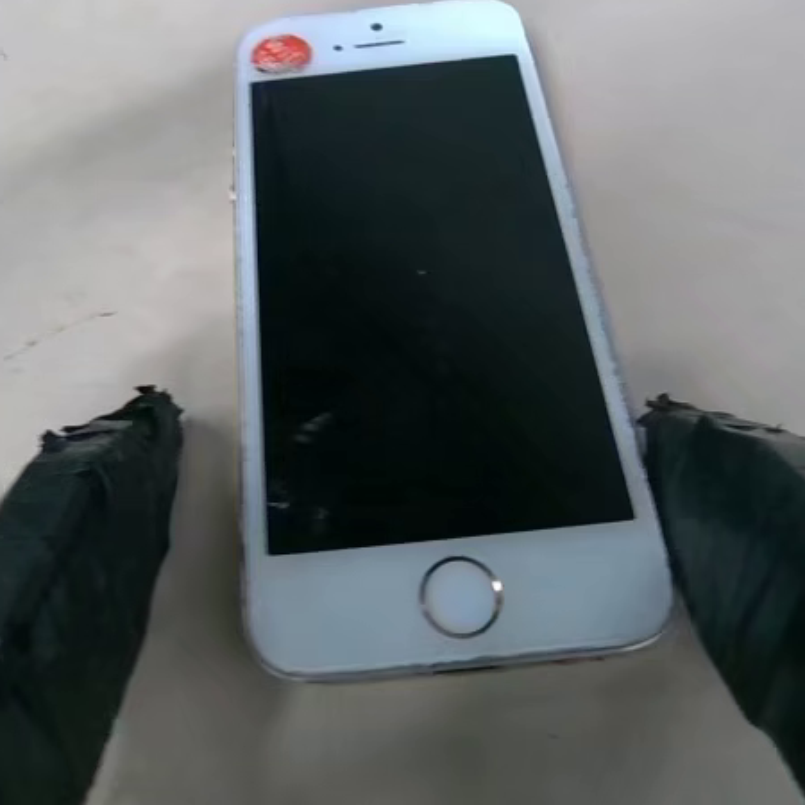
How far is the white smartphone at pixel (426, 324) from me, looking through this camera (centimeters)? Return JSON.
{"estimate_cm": 10.3}
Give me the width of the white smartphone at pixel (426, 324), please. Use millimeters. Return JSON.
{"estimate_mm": 53}
